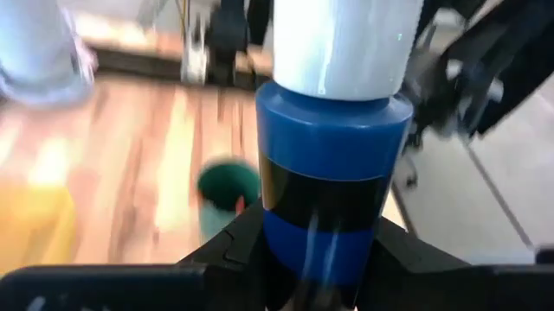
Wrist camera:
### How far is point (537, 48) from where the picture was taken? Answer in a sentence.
Point (537, 48) appears at a camera distance of 116.5 cm.

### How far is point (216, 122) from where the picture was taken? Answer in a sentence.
Point (216, 122) appears at a camera distance of 56.4 cm.

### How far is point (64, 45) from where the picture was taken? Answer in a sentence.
Point (64, 45) appears at a camera distance of 43.4 cm.

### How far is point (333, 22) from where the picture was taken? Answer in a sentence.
Point (333, 22) appears at a camera distance of 4.5 cm.

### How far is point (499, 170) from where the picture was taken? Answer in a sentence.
Point (499, 170) appears at a camera distance of 209.3 cm.

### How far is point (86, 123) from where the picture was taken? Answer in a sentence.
Point (86, 123) appears at a camera distance of 47.8 cm.

